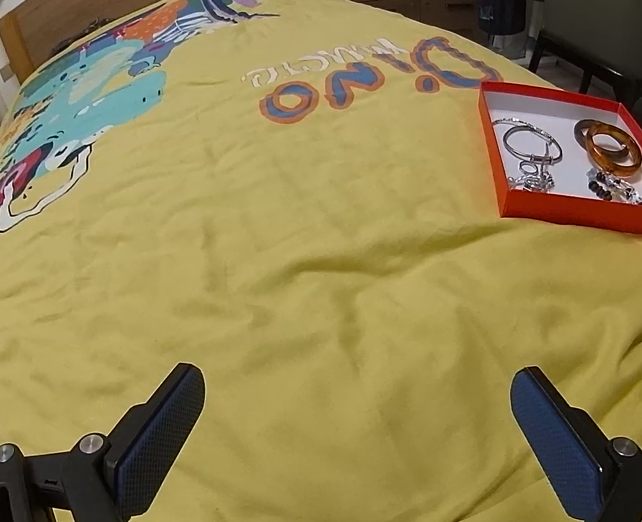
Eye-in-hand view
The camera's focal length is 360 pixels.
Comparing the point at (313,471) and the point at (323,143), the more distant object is the point at (323,143).
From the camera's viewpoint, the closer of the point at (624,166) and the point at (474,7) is the point at (624,166).
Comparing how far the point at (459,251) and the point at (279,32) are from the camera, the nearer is the point at (459,251).
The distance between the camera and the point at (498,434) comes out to 7 inches.
